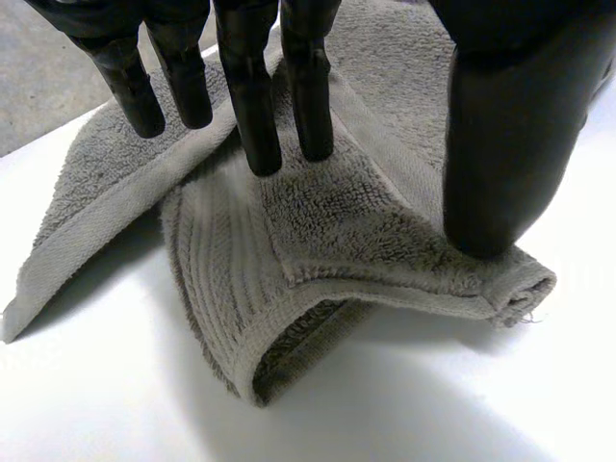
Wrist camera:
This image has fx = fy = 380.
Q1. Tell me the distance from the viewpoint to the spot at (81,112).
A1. 58.4 cm

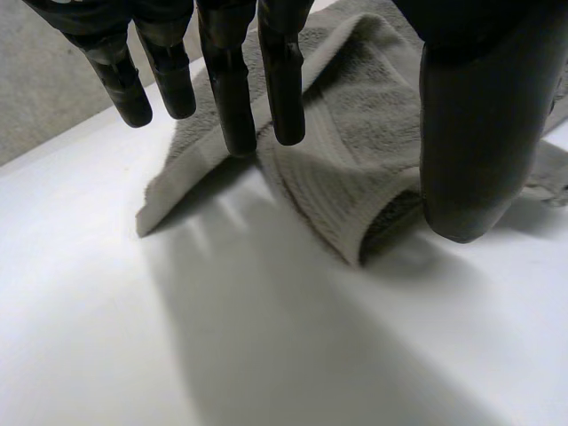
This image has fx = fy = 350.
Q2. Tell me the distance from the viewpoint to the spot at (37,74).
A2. 55.0 cm

